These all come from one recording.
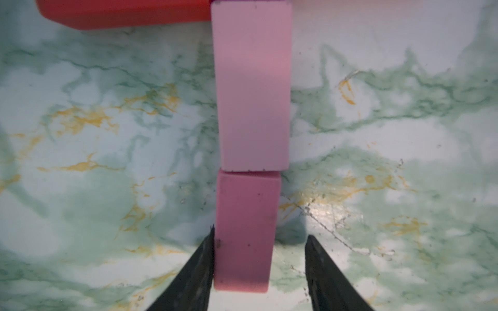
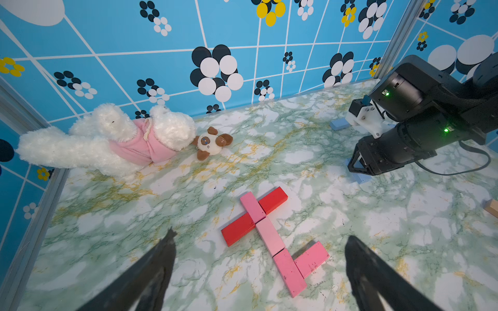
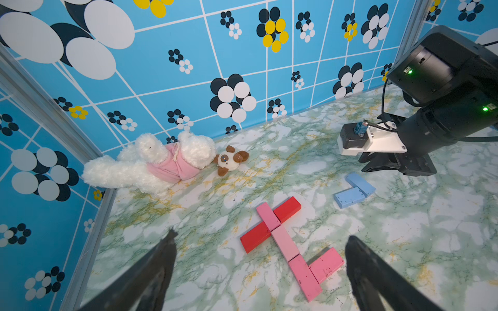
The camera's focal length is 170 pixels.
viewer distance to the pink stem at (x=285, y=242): 13.9 inches
